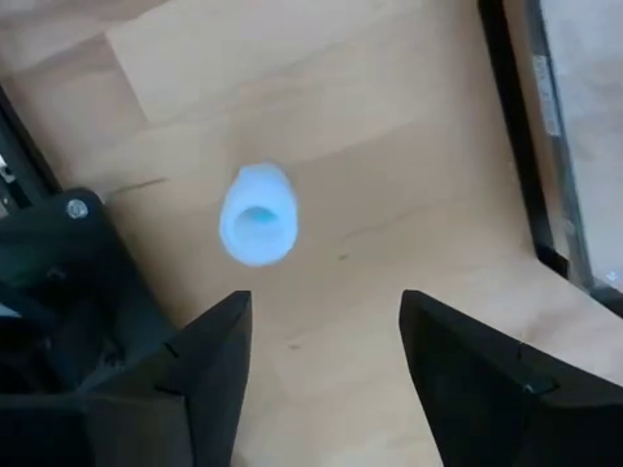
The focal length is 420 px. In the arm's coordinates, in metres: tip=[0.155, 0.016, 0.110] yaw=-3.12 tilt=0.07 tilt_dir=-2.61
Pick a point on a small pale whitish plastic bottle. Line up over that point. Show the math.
Small pale whitish plastic bottle: at (258, 218)
Spot straight below the gripper: (302, 235)
Offset right in the picture ≈ -0.018 m
Offset up in the picture ≈ 0.007 m
Picture right, in the arm's axes = (cos(yaw), sin(yaw)) = (cos(-3.12), sin(-3.12)) = (-1.000, -0.022)
Picture up, in the arm's axes = (-sin(yaw), cos(yaw)) = (0.022, -1.000)
Move = offset right · picture right + offset up · picture up = -0.018 · (-1.000, -0.022) + 0.007 · (0.022, -1.000) = (0.018, -0.007) m
Target = tip + move = (0.155, 0.016) + (0.018, -0.007) = (0.173, 0.009) m
Distance to move = √(0.018² + (-0.007)²) = 0.019 m
Lined up before the move (within 0.02 m)? 0.019 < 0.02, so yes
